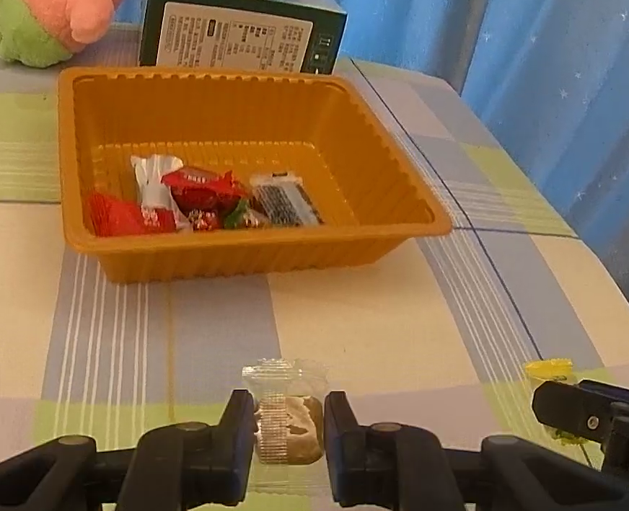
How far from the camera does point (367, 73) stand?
75.7 cm

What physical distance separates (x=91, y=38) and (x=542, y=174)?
0.819 m

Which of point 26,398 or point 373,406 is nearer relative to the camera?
point 26,398

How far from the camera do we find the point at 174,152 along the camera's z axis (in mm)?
463

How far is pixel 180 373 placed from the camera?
12.24 inches

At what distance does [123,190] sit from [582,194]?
3.233ft

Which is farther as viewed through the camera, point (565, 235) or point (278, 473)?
point (565, 235)

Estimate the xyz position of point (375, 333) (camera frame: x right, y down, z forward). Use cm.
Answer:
(4.4, 5.6, 38.3)

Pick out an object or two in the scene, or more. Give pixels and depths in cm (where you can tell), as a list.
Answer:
- yellow candy (550, 370): 23.0 cm
- orange plastic tray (76, 156): 33.0 cm
- green box (234, 33): 50.5 cm
- clear-wrapped brownish snack (290, 426)

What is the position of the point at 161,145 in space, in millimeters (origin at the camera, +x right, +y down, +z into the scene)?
(-137, -99, 463)

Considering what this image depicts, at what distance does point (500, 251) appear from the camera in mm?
505

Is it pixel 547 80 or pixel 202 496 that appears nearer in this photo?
pixel 202 496

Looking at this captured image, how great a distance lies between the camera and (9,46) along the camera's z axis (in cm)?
49.1

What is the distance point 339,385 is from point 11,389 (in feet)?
0.664

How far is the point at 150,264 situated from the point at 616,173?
1.017 metres

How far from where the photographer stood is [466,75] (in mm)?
822

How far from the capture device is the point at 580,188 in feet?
3.438

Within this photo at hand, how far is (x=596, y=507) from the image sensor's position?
0.065 m
